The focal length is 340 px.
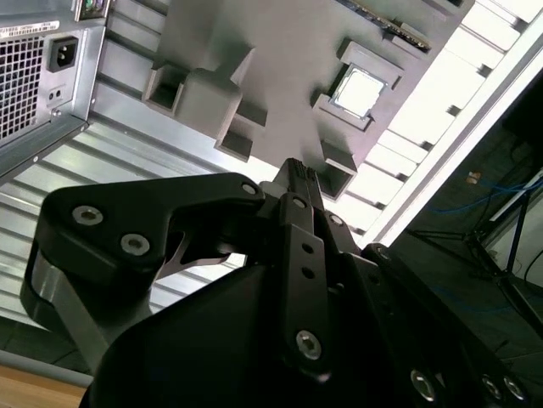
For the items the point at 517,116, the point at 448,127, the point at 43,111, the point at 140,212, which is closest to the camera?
the point at 140,212

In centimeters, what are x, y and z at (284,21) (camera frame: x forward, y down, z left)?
(27.5, -14.9, -1.1)

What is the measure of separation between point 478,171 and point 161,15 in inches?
53.36

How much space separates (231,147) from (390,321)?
0.24 m

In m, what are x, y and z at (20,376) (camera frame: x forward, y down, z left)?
(0.843, 0.441, 0.634)

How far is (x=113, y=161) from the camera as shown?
0.36 metres

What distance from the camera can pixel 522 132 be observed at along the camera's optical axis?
1199mm

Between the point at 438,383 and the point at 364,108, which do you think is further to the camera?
the point at 364,108

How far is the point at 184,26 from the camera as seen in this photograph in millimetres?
281

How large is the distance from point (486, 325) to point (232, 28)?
78.96 inches

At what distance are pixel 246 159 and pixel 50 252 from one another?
0.23 meters

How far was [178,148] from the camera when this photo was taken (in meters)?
0.35

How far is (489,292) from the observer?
1595mm

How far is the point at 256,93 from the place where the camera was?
306mm

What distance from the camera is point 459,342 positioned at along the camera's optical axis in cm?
8.7

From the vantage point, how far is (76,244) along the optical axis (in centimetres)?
6.9

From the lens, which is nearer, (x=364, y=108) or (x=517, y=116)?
(x=364, y=108)

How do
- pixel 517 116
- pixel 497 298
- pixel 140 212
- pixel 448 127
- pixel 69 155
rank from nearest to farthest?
pixel 140 212
pixel 448 127
pixel 69 155
pixel 517 116
pixel 497 298

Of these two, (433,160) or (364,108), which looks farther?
(433,160)

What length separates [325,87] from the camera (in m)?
0.30

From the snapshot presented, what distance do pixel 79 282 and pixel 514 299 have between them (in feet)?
4.23

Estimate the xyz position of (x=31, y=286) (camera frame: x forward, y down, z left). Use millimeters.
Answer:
(81, 20, 58)

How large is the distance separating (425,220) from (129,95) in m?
1.35
